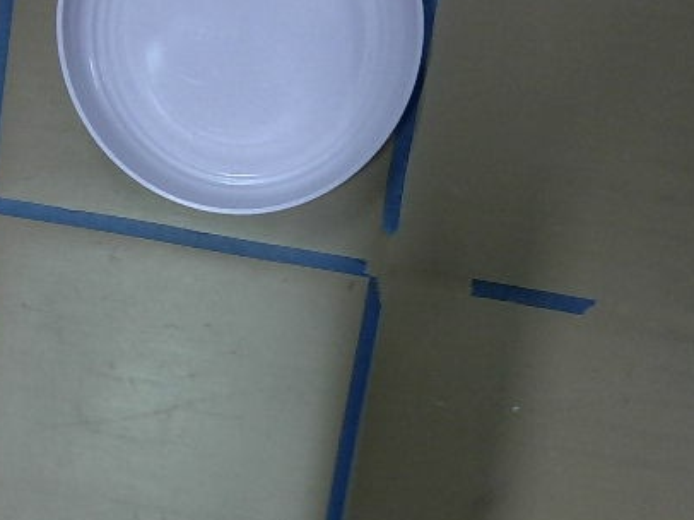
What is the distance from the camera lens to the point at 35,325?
0.47 metres

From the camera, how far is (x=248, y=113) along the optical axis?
457 millimetres

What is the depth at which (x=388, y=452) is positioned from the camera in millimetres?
488

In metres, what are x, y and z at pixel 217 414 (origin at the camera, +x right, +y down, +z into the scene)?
(-0.080, 0.096, 0.483)

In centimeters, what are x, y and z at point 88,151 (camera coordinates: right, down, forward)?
(-15.3, -6.4, 46.4)

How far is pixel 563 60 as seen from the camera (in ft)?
1.52

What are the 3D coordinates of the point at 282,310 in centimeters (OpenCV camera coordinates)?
(-3.9, 3.1, 47.7)

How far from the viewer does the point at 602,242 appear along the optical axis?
47.5cm

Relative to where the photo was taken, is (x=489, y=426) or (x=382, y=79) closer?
(x=382, y=79)

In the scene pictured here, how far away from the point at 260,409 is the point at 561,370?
0.607ft

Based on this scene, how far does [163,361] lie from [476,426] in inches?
7.73

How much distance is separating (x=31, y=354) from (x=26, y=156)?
121 mm

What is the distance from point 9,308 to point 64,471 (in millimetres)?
108

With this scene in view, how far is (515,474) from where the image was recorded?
49.2 centimetres

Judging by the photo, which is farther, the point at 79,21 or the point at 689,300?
the point at 689,300

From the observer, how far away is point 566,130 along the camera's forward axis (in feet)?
1.53

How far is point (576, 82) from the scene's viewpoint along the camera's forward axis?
0.46m

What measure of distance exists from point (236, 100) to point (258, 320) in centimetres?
13.1

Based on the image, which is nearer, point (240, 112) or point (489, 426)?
point (240, 112)

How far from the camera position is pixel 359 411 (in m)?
0.48

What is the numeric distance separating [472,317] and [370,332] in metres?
0.06
